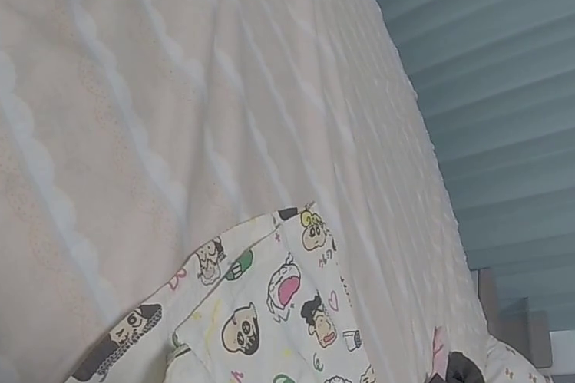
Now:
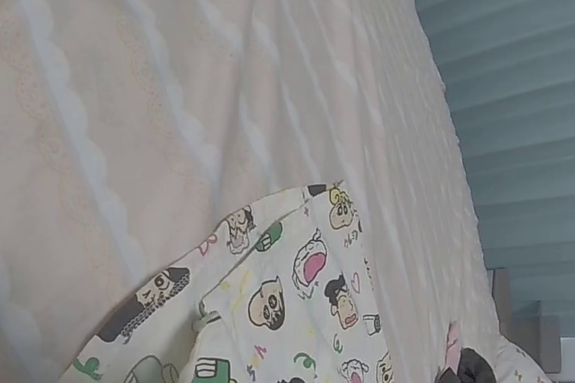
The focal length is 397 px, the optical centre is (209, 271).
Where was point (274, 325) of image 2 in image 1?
[249, 350]
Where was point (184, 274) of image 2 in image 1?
[156, 310]
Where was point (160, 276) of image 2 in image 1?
[133, 314]
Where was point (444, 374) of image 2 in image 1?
[431, 381]
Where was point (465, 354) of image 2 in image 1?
[453, 358]
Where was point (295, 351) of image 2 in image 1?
[274, 373]
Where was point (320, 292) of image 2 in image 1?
[296, 313]
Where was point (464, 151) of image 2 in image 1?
[441, 156]
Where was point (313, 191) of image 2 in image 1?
[284, 215]
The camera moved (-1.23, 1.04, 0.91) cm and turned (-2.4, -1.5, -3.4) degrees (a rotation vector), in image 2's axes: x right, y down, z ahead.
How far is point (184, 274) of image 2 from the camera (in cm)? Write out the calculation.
In image 1: (156, 310)
Lens distortion: small
Without the rotation = (156, 310) rotated by (2.4, 1.5, 3.4) degrees = (165, 290)
Shift in x = 165 − 184 = -19 px
Pixels from centre = 165 − 209 = -44 px
Depth = (focal length × move right − pixels from centre × move ahead) ÷ shift = (397 × (-1.23) − (-44) × 0.91) ÷ (-19) = (-488.31 − (-40.04)) ÷ (-19) = -448.27 ÷ (-19) = 23.6 cm
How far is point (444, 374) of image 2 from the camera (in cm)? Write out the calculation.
In image 1: (431, 381)
Lens distortion: too large to triangulate
Depth by eye ≈ 63.7 cm
